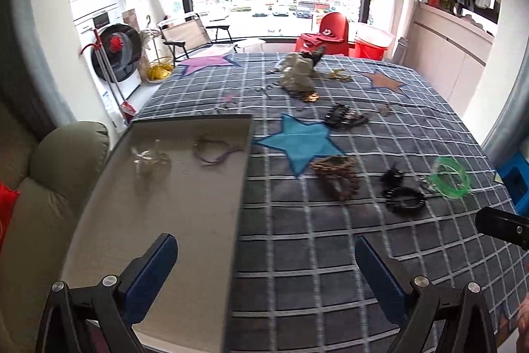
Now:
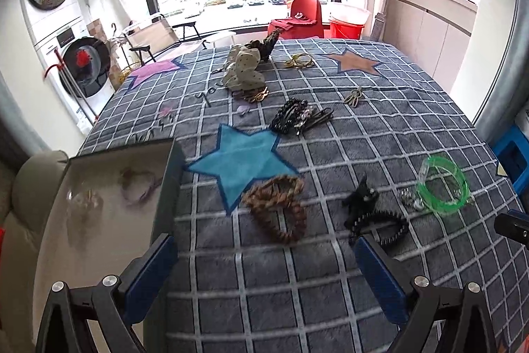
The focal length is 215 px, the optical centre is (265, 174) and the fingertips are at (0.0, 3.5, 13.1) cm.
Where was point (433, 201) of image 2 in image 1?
[443, 187]
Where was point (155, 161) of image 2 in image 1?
[229, 133]
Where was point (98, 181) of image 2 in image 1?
[165, 144]
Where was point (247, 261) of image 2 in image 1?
[313, 212]
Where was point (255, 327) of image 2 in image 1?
[320, 263]
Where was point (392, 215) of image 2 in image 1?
[414, 191]
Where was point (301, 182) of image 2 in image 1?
[353, 160]
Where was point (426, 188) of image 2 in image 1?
[437, 178]
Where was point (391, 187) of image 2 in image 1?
[412, 174]
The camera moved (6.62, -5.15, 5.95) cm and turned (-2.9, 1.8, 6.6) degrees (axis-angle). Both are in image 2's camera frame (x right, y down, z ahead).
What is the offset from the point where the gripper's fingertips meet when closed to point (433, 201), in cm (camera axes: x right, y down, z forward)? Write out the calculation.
In image 1: (443, 187)
Lens distortion: too large to triangulate
Depth: about 17.5 cm
Right of the camera: about 17.7 cm
Down from the camera: about 2.8 cm
From the fingertips = (right, down, depth) - fingertips = (17.7, 2.8, 17.5) - (0.0, 3.5, 13.1) = (17.7, -0.7, 4.4) cm
Would closing now pinch that exact spot? no
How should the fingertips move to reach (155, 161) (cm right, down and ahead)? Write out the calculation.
In image 1: (229, 133)
Lens distortion: too large to triangulate
Depth: about 23.9 cm
Right of the camera: about -13.5 cm
Down from the camera: about -1.5 cm
From the fingertips = (right, down, depth) - fingertips = (-13.5, -1.5, 23.9) - (0.0, 3.5, 13.1) = (-13.5, -5.0, 10.8) cm
Would closing now pinch that exact spot? no
